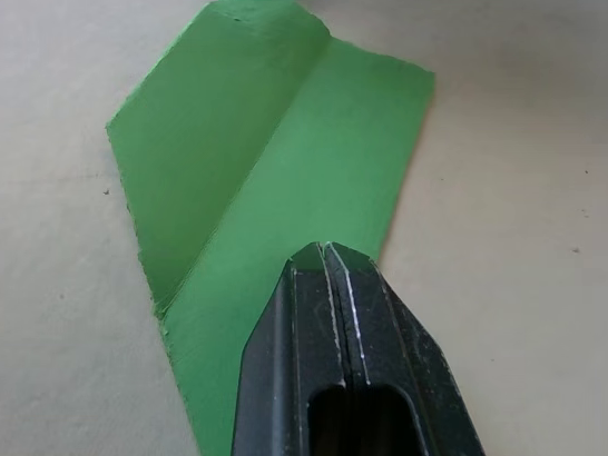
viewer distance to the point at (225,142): 0.11 m.
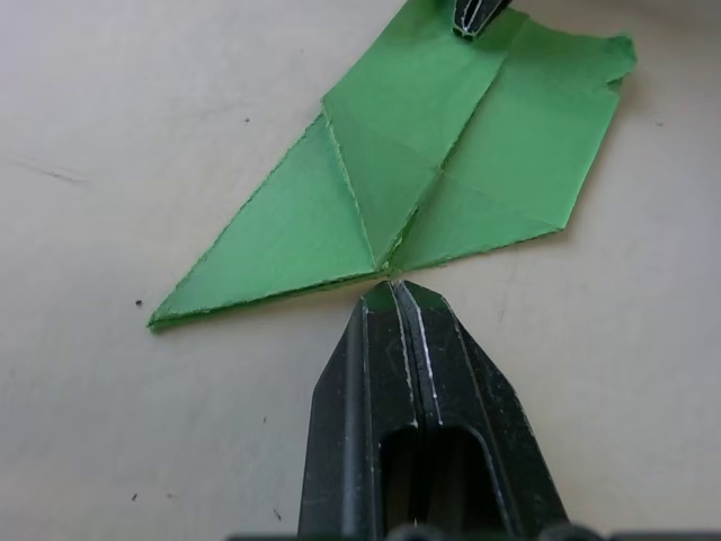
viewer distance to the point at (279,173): 0.11 m.
